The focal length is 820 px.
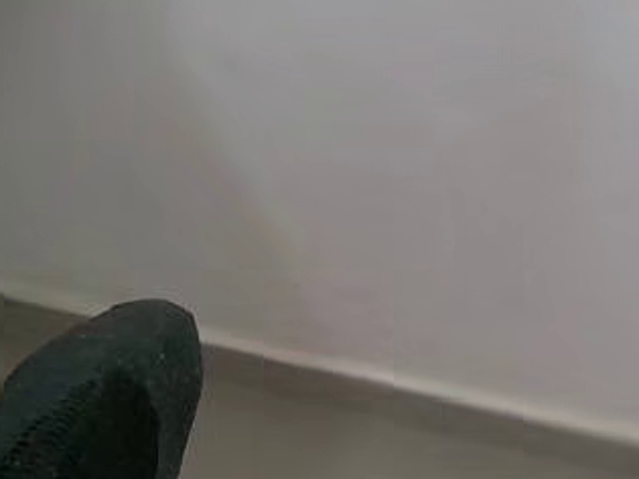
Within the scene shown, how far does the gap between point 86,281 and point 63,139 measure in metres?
0.181

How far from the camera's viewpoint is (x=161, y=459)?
8.9 cm

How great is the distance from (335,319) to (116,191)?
0.846 ft

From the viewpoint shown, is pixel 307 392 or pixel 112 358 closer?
pixel 112 358

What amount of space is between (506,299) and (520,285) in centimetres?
2.3

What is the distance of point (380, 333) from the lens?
858mm

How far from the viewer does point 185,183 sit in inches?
32.30

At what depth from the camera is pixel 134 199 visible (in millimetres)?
849

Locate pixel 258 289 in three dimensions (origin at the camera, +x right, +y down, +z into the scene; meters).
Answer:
(-0.063, 0.052, 0.873)

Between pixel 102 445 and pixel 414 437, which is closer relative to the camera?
pixel 102 445

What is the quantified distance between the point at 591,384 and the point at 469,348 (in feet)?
0.417

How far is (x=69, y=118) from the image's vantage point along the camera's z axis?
2.672 ft

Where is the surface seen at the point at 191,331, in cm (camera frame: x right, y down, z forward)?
(-1.6, 1.1, 10.3)

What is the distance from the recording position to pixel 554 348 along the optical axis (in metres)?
0.795

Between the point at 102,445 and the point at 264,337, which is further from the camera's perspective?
the point at 264,337

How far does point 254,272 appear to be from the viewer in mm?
861

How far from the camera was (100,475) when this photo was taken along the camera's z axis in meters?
0.076

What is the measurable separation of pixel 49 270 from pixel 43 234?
5.3 centimetres

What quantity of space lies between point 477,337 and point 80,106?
0.448 metres

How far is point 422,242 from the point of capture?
777 millimetres

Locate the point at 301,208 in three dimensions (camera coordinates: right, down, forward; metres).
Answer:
(-0.017, -0.031, 0.798)
